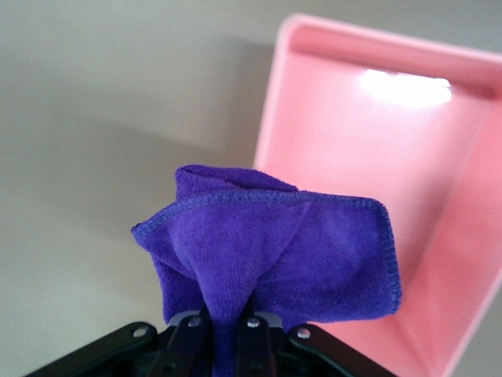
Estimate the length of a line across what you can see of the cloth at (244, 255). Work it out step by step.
True span ≈ 12.0 cm
Edges: (162, 288), (380, 203)
Span in the image = sqrt((380 - 162)^2 + (288 - 203)^2) = 234 px
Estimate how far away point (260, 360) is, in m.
0.089
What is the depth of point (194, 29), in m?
0.310
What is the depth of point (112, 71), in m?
0.327
